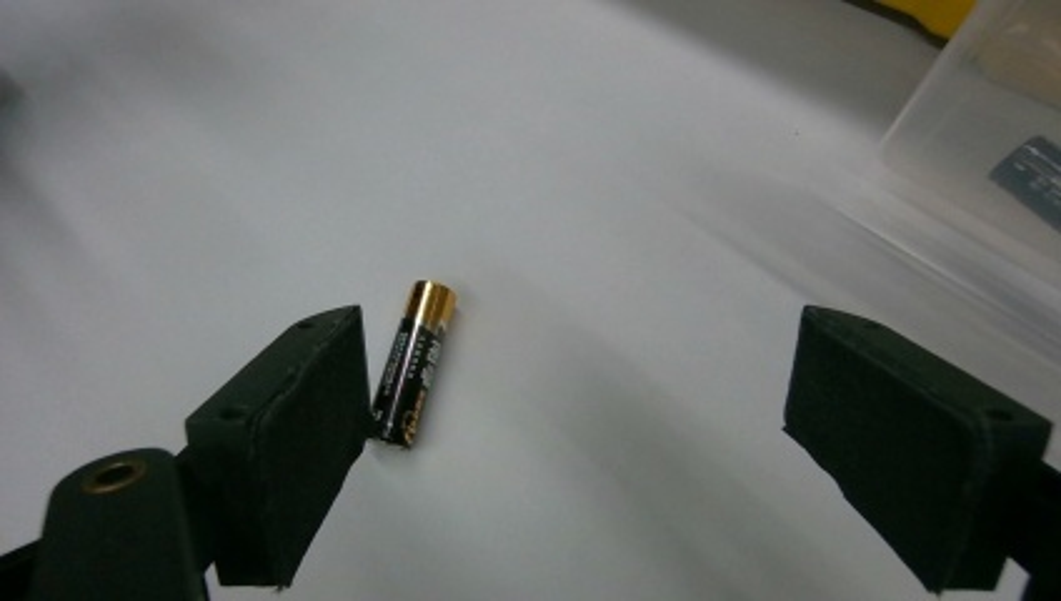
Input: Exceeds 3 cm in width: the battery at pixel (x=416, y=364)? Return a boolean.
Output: false
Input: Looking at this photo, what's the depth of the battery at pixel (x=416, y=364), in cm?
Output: ~15.9 cm
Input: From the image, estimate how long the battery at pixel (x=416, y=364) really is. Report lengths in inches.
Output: ~1.9 in
